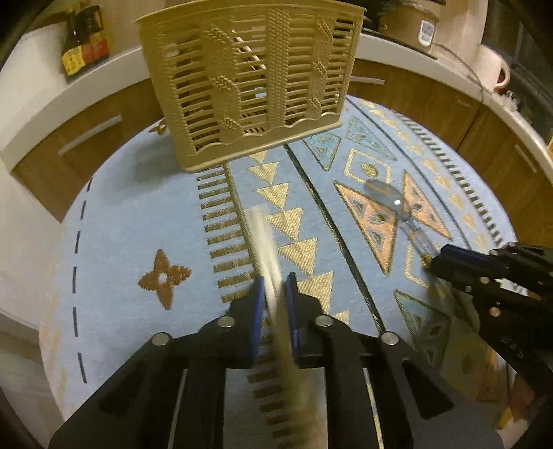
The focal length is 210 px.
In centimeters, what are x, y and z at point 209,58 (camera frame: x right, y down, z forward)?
(-4.4, -11.3, 10.2)

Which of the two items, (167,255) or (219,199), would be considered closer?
(167,255)

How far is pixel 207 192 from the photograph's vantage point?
0.554ft

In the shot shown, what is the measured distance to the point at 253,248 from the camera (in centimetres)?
14.5

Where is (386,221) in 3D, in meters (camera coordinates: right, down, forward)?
(0.090, -0.006, 0.156)

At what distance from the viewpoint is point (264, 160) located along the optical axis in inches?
7.39

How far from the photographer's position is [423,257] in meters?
0.141

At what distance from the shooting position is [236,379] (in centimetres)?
10.2

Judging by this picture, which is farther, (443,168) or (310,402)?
(443,168)

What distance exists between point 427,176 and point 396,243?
109 mm

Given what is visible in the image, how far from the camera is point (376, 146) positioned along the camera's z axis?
8.03 inches

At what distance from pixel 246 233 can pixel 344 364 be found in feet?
0.365

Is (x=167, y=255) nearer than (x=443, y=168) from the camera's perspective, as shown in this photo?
Yes

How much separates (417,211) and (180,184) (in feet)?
0.709

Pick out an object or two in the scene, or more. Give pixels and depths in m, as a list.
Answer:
- pale chopstick (264,242): 0.147 m
- beige slatted utensil basket (249,83): 0.131 m

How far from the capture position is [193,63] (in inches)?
3.96

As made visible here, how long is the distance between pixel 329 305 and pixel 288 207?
0.254 ft

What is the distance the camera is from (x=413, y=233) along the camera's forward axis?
0.496 ft
